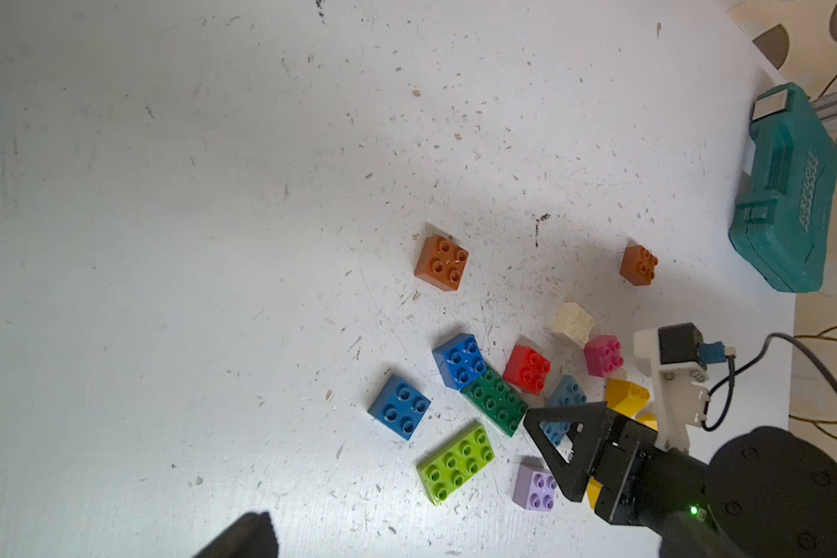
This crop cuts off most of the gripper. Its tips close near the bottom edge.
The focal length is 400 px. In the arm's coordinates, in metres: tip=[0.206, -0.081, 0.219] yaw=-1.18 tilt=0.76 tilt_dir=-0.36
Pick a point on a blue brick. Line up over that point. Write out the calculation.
Blue brick: pixel (400, 406)
Spot straight below the gripper: (299, 405)
Error right in the image: about 0.065 m
Error up in the image: about -0.004 m
Image right, in the arm's axes = (cos(yaw), sin(yaw)) = (cos(-1.18), sin(-1.18)) = (0.381, -0.925)
Image up, in the arm's axes = (-sin(yaw), cos(yaw)) = (0.925, 0.381)
Move = error right * image right + error up * image up = 0.065 * (0.381, -0.925) + (-0.004) * (0.925, 0.381) = (0.021, -0.062) m
Goal = tip + move = (0.206, -0.081) + (0.021, -0.062) = (0.227, -0.143) m
Distance to move = sqrt(0.021^2 + (-0.062)^2) = 0.065 m
Already lined up (within 0.02 m)? 0.065 >= 0.02, so no
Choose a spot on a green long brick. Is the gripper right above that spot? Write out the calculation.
Green long brick: pixel (464, 456)
Spot straight below the gripper: (299, 405)
Error right in the image: about 0.125 m
Error up in the image: about -0.048 m
Image right, in the arm's axes = (cos(yaw), sin(yaw)) = (cos(-1.18), sin(-1.18)) = (0.381, -0.925)
Image up, in the arm's axes = (-sin(yaw), cos(yaw)) = (0.925, 0.381)
Move = error right * image right + error up * image up = 0.125 * (0.381, -0.925) + (-0.048) * (0.925, 0.381) = (0.003, -0.134) m
Goal = tip + move = (0.206, -0.081) + (0.003, -0.134) = (0.209, -0.215) m
Distance to move = sqrt(0.003^2 + (-0.134)^2) = 0.134 m
Lined up (within 0.02 m)? 0.134 >= 0.02, so no
